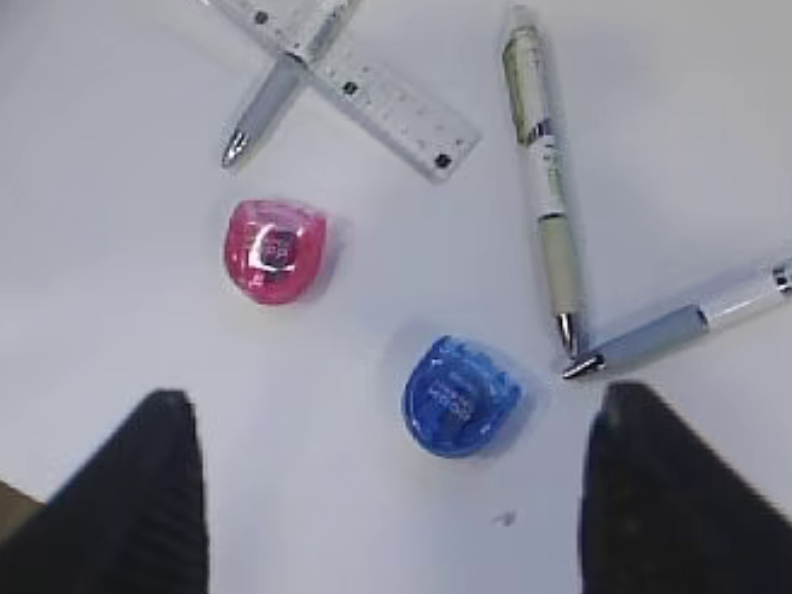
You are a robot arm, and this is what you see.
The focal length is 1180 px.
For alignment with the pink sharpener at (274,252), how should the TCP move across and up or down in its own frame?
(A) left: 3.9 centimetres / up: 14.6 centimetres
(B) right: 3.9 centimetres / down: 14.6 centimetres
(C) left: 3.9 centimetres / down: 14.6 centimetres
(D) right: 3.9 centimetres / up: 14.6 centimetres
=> C
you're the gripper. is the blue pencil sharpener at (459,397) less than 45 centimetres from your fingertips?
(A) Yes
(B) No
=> A
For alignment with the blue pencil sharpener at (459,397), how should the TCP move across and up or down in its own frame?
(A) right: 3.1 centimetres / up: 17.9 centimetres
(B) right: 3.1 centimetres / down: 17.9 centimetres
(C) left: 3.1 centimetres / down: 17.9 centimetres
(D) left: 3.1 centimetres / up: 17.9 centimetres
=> B
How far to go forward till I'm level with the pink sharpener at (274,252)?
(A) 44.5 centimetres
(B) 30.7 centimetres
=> B
